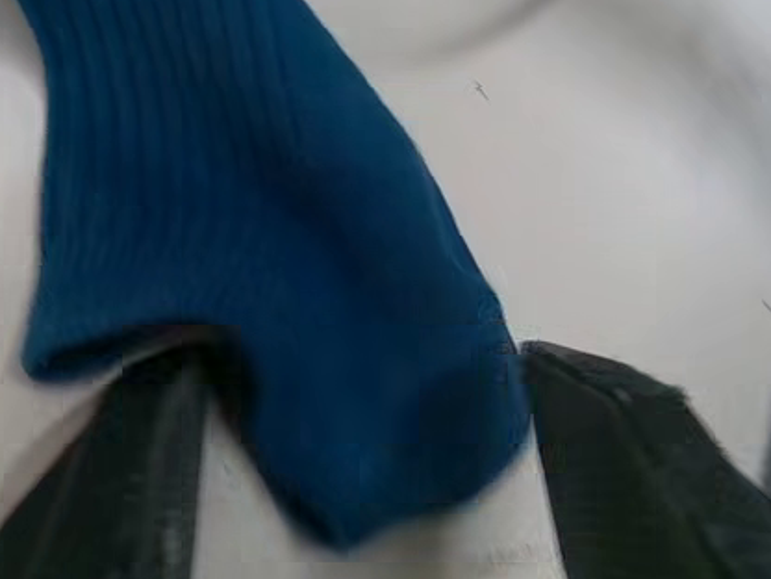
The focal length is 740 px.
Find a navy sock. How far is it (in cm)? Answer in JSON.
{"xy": [236, 188], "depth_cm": 10.5}
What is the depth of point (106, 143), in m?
0.10
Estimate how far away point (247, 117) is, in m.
0.11
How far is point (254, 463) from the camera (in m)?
0.09
